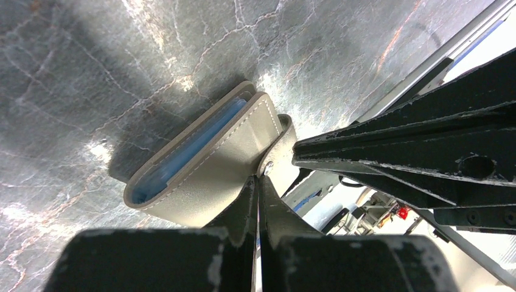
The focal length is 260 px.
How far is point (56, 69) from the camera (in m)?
0.07
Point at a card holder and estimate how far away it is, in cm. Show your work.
Position in the image: (209, 160)
Opposite edges: (152, 214), (274, 107)
Size in the image = √((274 − 152)² + (214 − 107)²) = 162 px
Real size ≈ 7.0 cm
Depth = focal length × real size ÷ size in the image = 260 × 7.0 ÷ 162 = 11.2 cm
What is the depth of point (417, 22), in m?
0.21
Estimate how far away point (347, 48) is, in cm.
16.5
